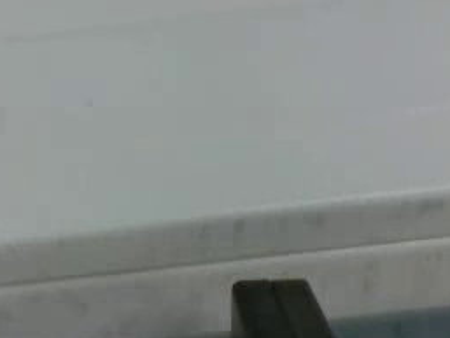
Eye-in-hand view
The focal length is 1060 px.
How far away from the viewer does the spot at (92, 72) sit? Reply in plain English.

The depth is 22.1 centimetres.

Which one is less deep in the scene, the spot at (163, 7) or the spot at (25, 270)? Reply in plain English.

It's the spot at (25, 270).

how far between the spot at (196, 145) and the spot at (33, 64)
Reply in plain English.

Around 4.1 centimetres, point to point.

